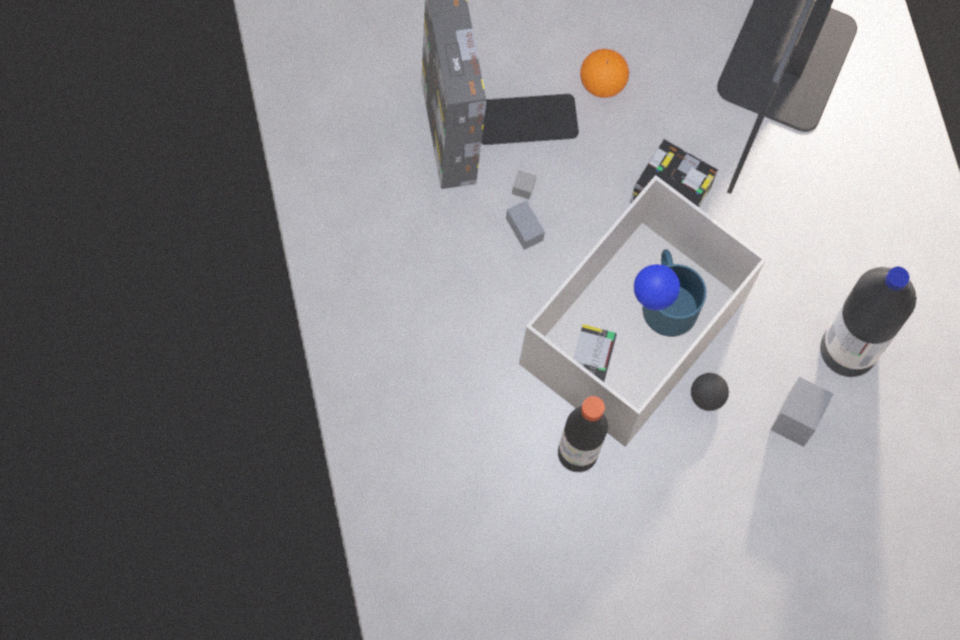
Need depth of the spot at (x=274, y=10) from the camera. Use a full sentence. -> The spot at (x=274, y=10) sits 11 ft from the camera.
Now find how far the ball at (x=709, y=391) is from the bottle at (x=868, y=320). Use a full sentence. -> The distance from the bottle at (x=868, y=320) to the ball at (x=709, y=391) is 1 ft.
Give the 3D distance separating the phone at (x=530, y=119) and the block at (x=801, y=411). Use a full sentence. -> distance from the phone at (x=530, y=119) to the block at (x=801, y=411) is roughly 2 ft
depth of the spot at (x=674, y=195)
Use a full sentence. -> The z-distance from the camera to the spot at (x=674, y=195) is 10 ft.
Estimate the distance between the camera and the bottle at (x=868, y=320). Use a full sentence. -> The camera is separated from the bottle at (x=868, y=320) by 9 ft.
